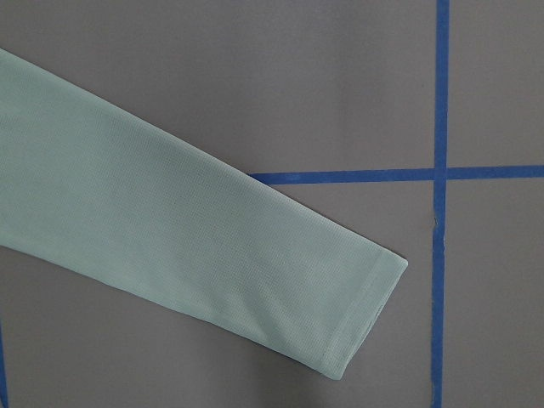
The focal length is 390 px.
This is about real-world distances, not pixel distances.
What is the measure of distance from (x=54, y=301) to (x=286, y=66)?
0.295m

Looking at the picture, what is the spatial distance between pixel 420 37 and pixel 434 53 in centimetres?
1.7

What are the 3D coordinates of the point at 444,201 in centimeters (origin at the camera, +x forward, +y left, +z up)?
(32.7, -14.2, 0.1)

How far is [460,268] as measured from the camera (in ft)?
1.090

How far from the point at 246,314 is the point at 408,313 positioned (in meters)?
0.141

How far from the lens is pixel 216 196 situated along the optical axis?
0.339 meters

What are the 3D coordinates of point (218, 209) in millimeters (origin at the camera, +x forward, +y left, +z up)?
(341, 48, -6)

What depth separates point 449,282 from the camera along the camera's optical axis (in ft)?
1.096

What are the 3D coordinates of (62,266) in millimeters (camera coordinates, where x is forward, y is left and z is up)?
(355, 190, -58)

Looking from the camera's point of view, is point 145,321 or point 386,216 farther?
point 145,321

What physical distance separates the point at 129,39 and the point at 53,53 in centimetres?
6.9

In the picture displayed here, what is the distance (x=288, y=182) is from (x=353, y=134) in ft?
0.218

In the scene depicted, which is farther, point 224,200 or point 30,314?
point 30,314

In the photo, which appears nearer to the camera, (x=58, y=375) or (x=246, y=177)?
(x=246, y=177)

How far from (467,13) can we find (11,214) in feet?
1.391

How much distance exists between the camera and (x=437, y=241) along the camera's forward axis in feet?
1.087

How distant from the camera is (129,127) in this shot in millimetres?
337

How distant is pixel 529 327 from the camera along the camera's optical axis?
0.334m

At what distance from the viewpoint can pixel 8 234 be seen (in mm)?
355

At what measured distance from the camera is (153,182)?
0.341 meters

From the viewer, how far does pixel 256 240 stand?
34.1cm
